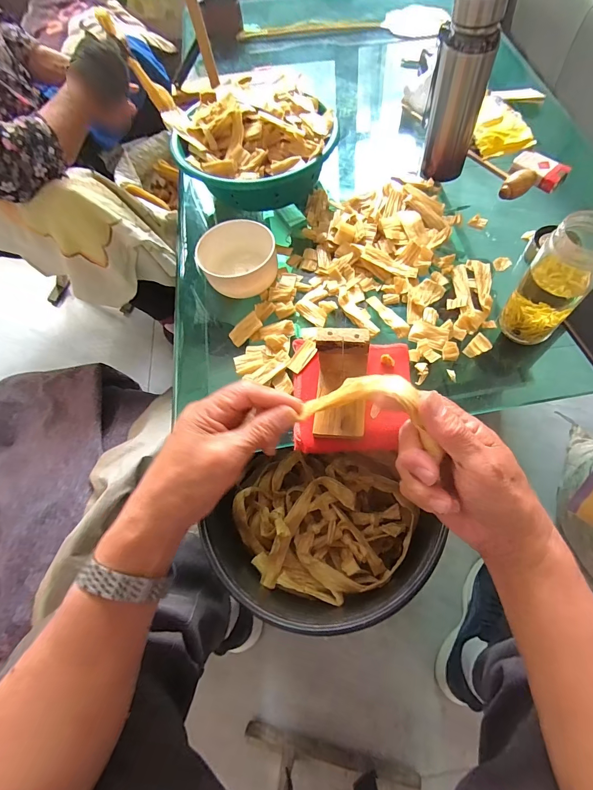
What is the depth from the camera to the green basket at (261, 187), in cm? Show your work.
Edges: (170, 152), (339, 135)
Actual size across the line of sight ≈ 27.6 cm
Size in the image = √((339 - 170)² + (152 - 135)²) = 170 px
Focal length ≈ 340 px
Depth = focal length × actual size / size in the image = 340 × 27.6 / 170 = 55.2 cm
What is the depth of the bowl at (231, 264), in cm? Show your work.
Edges: (194, 259), (277, 259)
Actual size across the line of sight ≈ 11.6 cm
Size in the image = 277 - 194 = 83 px
Depth = focal length × actual size / size in the image = 340 × 11.6 / 83 = 47.5 cm
